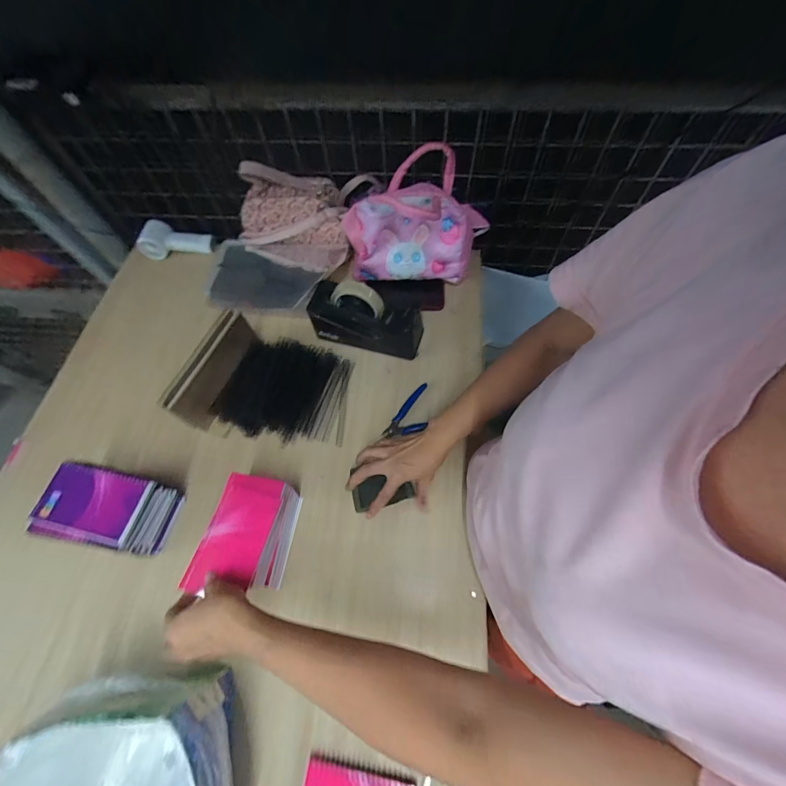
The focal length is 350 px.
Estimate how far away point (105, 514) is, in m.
0.47
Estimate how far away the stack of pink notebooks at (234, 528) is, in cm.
50.2
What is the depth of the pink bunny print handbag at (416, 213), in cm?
64.2
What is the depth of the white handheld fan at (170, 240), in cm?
80.9
